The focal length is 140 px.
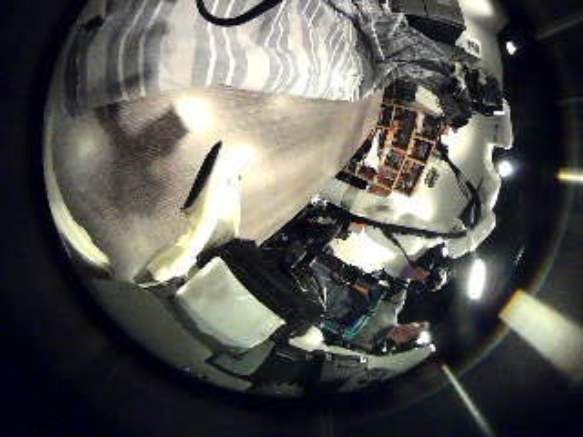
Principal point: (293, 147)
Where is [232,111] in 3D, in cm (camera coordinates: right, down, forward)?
(-6.0, -3.5, 12.6)

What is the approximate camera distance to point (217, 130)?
12.0cm

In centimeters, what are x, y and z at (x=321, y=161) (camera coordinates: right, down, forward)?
(6.3, 3.2, 31.1)

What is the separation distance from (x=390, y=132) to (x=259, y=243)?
7.776 feet

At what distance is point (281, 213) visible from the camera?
0.837 feet

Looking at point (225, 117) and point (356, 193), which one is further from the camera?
point (356, 193)

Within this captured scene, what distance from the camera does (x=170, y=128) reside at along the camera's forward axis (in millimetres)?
87

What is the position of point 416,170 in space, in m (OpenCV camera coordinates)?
(2.124, 0.398, 1.859)

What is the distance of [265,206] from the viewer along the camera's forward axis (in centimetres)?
21.0

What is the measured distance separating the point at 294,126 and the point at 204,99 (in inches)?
5.03

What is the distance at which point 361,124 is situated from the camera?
0.486 meters

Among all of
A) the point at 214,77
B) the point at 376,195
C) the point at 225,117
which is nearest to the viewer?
the point at 214,77

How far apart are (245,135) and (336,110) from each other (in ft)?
0.713

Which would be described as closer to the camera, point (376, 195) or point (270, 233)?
point (270, 233)

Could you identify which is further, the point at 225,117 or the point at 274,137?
the point at 274,137

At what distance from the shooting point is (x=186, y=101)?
91mm

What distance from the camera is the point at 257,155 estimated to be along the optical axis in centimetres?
16.8

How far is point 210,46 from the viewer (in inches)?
2.61

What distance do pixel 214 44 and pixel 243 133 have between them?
0.302 feet

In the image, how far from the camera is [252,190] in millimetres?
178

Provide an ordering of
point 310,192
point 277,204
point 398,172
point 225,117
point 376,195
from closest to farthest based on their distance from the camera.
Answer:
point 225,117, point 277,204, point 310,192, point 376,195, point 398,172

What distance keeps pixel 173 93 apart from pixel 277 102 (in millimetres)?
113

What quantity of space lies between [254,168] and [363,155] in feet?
5.585
